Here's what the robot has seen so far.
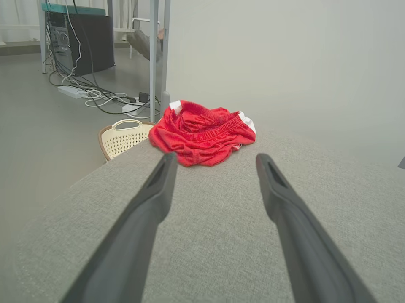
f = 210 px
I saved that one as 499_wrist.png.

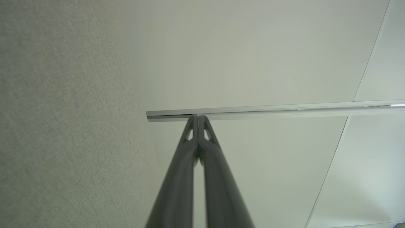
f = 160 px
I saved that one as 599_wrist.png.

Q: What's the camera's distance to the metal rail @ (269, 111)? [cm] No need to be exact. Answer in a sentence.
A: The metal rail @ (269, 111) appears at a camera distance of 74 centimeters.
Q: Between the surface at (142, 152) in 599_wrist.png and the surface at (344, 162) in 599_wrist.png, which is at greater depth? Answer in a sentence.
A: Of the surface at (142, 152) in 599_wrist.png and the surface at (344, 162) in 599_wrist.png, the more distant from the viewpoint is the surface at (344, 162) in 599_wrist.png.
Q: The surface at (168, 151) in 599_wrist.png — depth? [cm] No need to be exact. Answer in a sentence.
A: The surface at (168, 151) in 599_wrist.png is at a depth of 85 centimeters.
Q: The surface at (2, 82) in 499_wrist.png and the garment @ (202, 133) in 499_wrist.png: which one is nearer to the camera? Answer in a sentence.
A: Of the two, the surface at (2, 82) in 499_wrist.png and the garment @ (202, 133) in 499_wrist.png, the one nearest the camera is the garment @ (202, 133) in 499_wrist.png.
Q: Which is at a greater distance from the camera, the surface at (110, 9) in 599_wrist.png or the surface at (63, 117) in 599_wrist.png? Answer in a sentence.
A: Between the surface at (110, 9) in 599_wrist.png and the surface at (63, 117) in 599_wrist.png, the greater distance from the camera belongs to the surface at (110, 9) in 599_wrist.png.
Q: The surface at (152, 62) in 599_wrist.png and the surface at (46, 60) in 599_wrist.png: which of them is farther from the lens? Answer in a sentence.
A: Between the surface at (152, 62) in 599_wrist.png and the surface at (46, 60) in 599_wrist.png, the more distant from the lens is the surface at (152, 62) in 599_wrist.png.
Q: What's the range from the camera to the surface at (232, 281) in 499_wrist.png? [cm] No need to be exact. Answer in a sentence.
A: The surface at (232, 281) in 499_wrist.png appears at a camera distance of 19 centimeters.
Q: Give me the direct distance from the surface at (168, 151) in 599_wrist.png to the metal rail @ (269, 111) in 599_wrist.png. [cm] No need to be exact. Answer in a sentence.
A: distance from the surface at (168, 151) in 599_wrist.png to the metal rail @ (269, 111) in 599_wrist.png is roughly 56 centimeters
